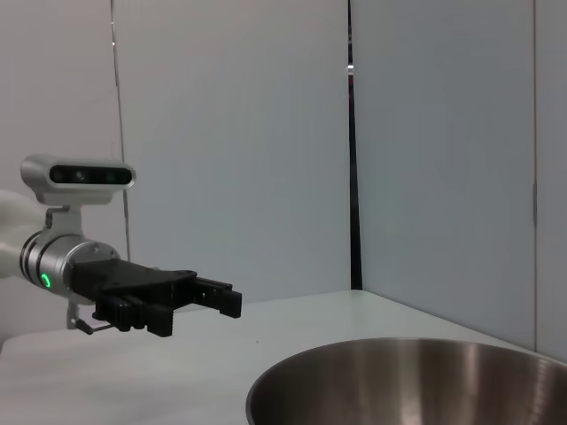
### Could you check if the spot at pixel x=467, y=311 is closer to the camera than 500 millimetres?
no

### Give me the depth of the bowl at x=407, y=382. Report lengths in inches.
16 inches

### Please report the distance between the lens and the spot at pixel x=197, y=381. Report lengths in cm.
60 centimetres

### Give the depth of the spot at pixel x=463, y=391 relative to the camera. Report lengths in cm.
39 centimetres

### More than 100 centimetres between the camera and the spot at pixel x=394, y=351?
no

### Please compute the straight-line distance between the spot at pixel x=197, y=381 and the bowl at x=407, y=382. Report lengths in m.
0.29 metres

